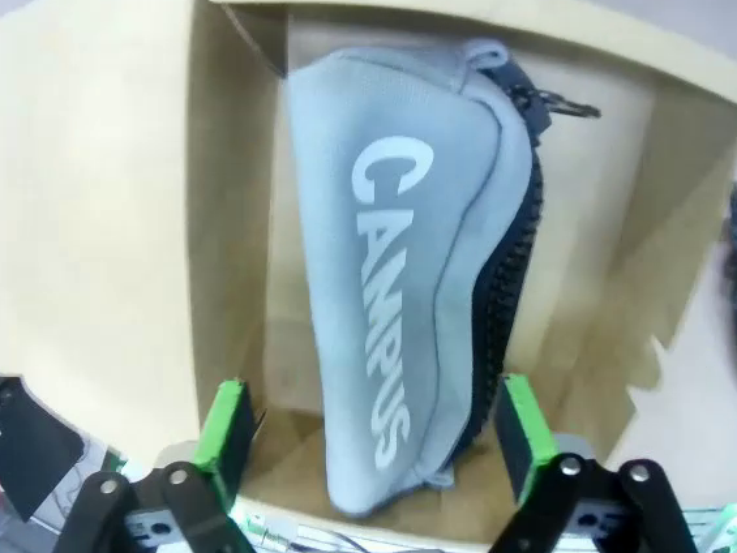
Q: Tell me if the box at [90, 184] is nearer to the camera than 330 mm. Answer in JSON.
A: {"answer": true}
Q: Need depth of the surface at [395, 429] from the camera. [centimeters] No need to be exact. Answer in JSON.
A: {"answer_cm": 21}
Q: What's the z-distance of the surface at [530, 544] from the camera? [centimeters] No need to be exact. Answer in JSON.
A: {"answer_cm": 8}
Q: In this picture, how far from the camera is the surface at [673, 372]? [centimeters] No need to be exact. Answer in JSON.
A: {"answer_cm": 24}
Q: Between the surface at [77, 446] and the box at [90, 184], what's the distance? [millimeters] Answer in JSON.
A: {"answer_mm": 2109}
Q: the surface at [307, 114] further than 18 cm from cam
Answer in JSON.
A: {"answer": false}
